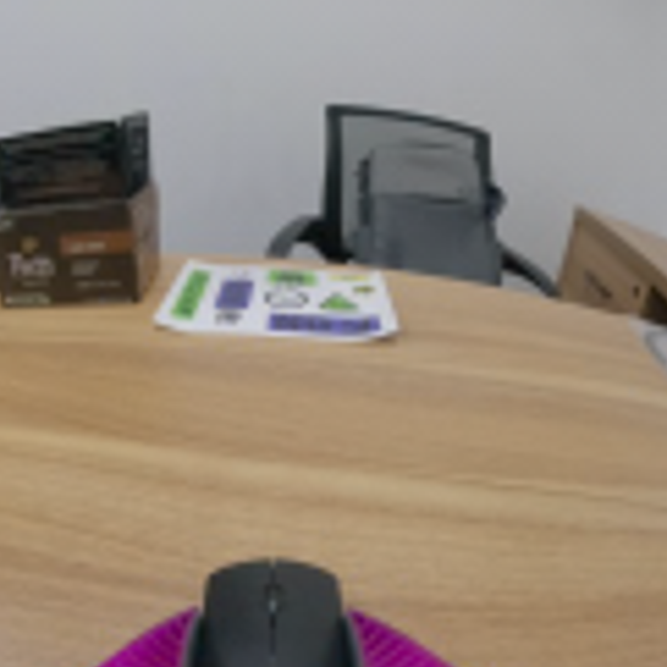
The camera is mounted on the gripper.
[INFO] the large wooden table seen at (157,487) distance from viewpoint (m): 0.235
[INFO] nearer of the dark box seen at (63,223) and the black office chair seen at (416,201): dark box
[INFO] pixel (421,405) depth estimate (m): 0.325
[INFO] pixel (493,245) depth (m): 1.051
[INFO] the large wooden table seen at (157,487) ↔ the dark box seen at (63,223) distance (m): 0.260
[INFO] measured depth of pixel (195,339) (m): 0.366
[INFO] pixel (614,272) distance from viewpoint (m): 1.029
[INFO] pixel (399,416) z-depth (m): 0.313
